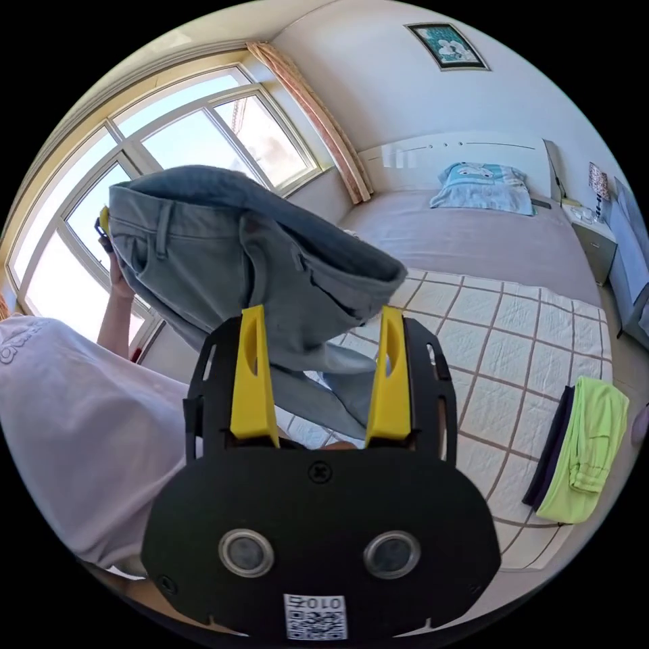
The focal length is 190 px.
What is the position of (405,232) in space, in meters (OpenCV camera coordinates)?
(0.712, -0.834, 1.414)

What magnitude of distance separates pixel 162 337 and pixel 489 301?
6.778ft

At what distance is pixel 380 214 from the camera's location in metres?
1.806

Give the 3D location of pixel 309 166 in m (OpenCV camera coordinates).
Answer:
(-0.204, -2.330, 2.112)

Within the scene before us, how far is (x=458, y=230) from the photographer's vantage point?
3.716 feet

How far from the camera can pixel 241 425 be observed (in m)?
0.060

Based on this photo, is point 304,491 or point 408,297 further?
point 408,297

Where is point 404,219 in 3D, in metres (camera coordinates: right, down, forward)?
(0.782, -1.054, 1.541)

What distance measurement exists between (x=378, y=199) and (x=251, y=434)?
281.1cm

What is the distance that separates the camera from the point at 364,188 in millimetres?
2035

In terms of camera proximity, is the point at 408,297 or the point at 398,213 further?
the point at 398,213

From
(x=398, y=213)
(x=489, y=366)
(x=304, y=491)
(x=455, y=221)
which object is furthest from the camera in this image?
(x=398, y=213)

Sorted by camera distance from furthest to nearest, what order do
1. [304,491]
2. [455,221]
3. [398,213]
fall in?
1. [398,213]
2. [455,221]
3. [304,491]

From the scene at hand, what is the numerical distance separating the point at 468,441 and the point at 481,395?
0.620ft

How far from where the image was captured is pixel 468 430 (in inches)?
20.88

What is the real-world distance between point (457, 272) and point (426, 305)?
36.5 cm

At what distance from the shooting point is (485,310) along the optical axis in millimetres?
714

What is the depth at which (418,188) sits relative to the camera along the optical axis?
186.0cm

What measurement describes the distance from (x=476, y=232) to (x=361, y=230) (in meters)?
1.105

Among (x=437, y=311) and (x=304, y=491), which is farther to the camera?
(x=437, y=311)

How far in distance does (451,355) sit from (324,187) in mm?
2206

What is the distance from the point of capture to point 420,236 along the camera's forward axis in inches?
50.97

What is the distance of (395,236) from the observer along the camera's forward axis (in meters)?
1.443
